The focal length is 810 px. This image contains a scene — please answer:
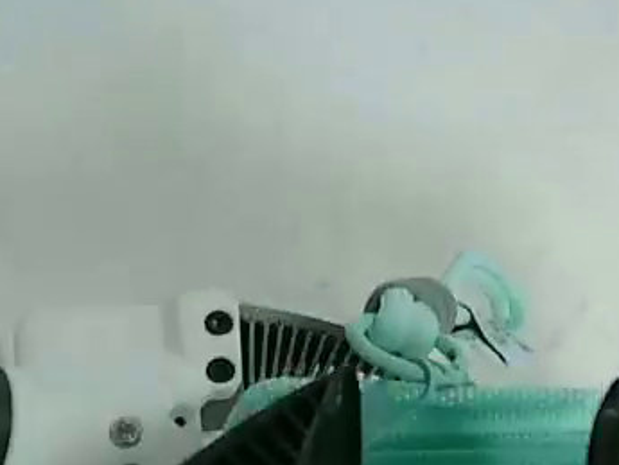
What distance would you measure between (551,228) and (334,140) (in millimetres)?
114

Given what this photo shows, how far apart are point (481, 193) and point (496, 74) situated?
68 millimetres

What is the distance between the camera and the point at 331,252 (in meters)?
0.378

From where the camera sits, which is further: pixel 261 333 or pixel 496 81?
pixel 496 81

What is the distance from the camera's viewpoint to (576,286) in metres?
0.365

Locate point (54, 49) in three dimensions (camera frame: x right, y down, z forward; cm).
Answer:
(-12.5, -9.1, 42.7)

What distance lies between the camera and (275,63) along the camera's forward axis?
0.419 meters

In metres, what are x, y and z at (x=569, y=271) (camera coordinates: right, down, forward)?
(0.122, 0.018, 0.367)

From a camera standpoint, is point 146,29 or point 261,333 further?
point 146,29

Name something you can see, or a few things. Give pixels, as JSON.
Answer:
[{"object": "teal pouch", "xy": [531, 449]}]

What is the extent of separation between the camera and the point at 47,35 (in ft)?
1.410

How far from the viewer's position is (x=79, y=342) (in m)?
0.179

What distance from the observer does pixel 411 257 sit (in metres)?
0.375

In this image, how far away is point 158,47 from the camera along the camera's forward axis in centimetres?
42.5

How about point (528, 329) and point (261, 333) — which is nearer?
point (261, 333)

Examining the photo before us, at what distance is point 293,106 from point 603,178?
6.20 inches

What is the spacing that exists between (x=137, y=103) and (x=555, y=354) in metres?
0.235

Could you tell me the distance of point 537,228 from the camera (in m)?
0.376
